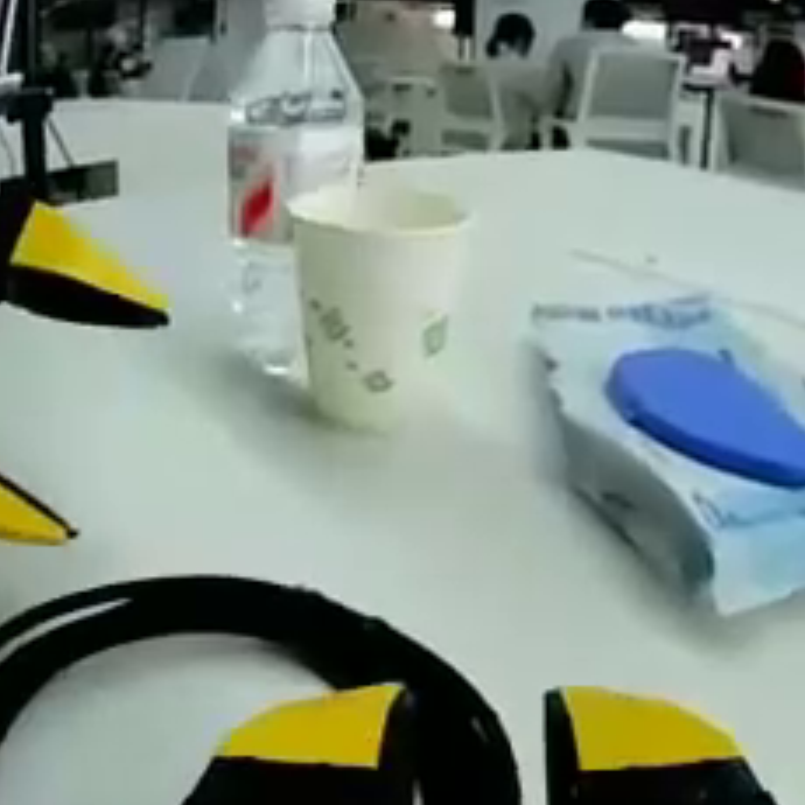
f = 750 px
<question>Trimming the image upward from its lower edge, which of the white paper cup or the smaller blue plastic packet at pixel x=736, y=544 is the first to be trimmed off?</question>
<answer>The smaller blue plastic packet</answer>
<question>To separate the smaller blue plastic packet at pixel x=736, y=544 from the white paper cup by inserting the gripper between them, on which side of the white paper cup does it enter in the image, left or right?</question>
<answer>Right</answer>
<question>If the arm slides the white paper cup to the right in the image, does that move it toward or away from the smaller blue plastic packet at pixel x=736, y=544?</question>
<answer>Toward</answer>
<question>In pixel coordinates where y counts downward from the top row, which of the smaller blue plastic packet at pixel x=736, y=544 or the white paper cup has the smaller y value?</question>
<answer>The white paper cup</answer>
